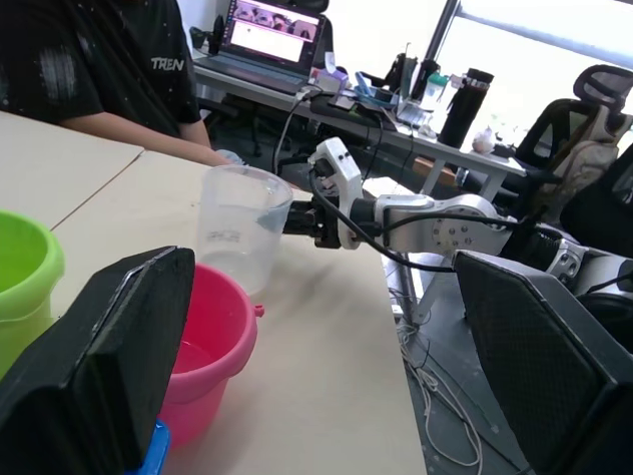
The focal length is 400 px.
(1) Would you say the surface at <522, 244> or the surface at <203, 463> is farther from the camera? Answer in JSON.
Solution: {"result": "surface at <522, 244>"}
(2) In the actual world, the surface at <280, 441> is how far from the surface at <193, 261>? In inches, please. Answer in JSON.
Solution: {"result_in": 9.5}
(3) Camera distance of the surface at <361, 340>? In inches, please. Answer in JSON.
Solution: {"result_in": 16.3}
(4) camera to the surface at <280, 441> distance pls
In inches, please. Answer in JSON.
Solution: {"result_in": 11.6}
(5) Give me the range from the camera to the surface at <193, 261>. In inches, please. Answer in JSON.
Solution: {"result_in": 4.0}
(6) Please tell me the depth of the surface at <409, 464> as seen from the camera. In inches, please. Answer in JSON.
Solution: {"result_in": 12.1}
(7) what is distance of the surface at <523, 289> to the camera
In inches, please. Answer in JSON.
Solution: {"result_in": 2.8}
